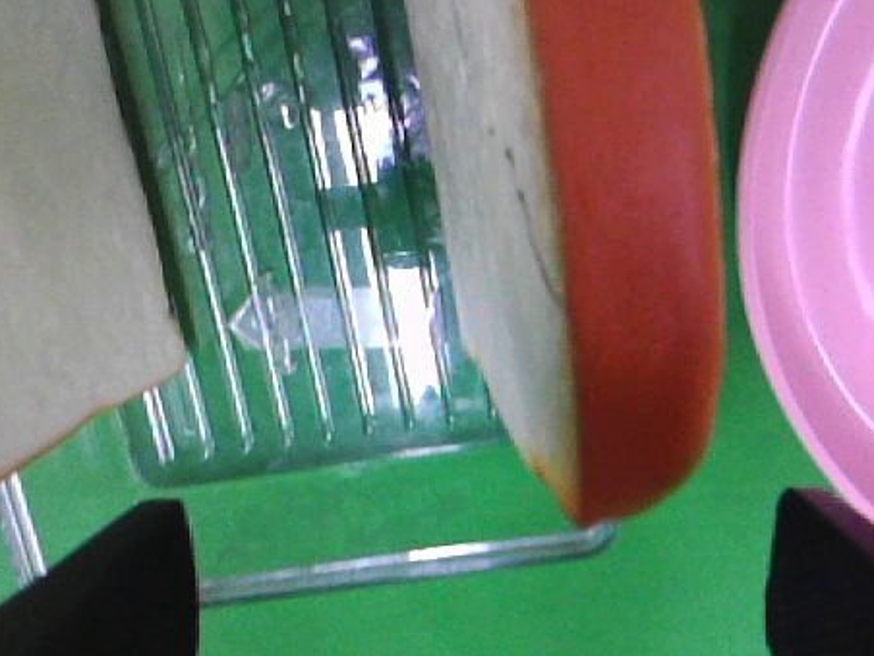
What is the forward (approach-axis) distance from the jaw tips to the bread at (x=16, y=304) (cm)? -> Looks like 7.1 cm.
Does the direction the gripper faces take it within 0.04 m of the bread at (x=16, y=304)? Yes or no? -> no
